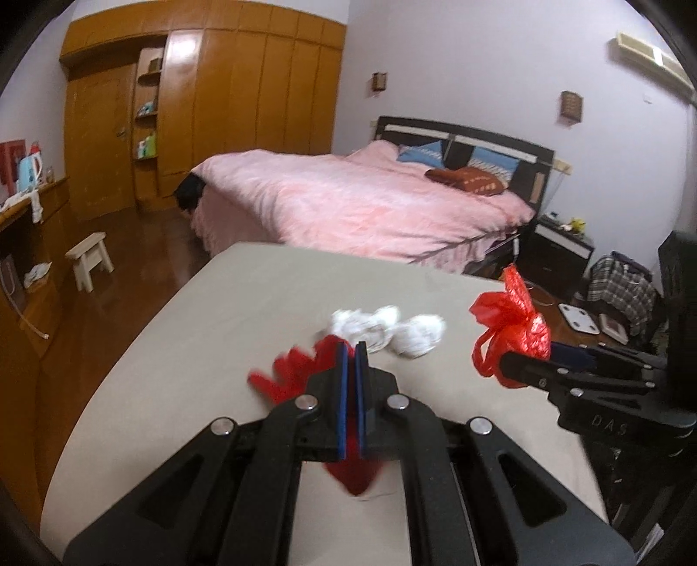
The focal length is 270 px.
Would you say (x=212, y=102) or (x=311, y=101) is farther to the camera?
(x=311, y=101)

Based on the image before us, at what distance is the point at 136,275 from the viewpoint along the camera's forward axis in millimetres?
1264

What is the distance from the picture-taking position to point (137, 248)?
1566 millimetres

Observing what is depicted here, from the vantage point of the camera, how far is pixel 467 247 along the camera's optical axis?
1.089 m

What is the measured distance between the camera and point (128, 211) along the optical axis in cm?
228.3

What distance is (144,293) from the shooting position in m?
1.143

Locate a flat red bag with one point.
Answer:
(305,366)

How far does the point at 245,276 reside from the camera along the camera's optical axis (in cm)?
41.9

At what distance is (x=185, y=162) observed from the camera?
7.455 ft

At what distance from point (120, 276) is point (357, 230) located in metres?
1.570

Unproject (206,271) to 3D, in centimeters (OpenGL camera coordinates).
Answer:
(-25.2, 2.5, -42.3)

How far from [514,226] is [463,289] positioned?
134.7 centimetres

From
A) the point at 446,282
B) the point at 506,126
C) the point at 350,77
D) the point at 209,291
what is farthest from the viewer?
the point at 350,77

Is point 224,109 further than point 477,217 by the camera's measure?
Yes

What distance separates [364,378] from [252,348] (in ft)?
0.763

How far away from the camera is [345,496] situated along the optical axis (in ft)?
0.530

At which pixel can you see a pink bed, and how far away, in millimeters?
(362, 196), 821 millimeters

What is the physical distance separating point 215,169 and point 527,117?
238.2cm

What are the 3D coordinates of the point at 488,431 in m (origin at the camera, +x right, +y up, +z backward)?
(0.040, -0.043, -0.062)
